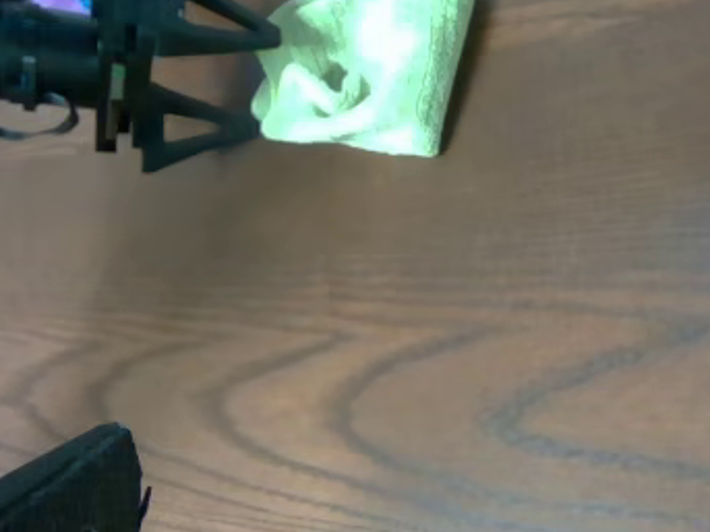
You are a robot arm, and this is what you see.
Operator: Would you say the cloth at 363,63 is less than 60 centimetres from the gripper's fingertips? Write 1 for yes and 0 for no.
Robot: 1
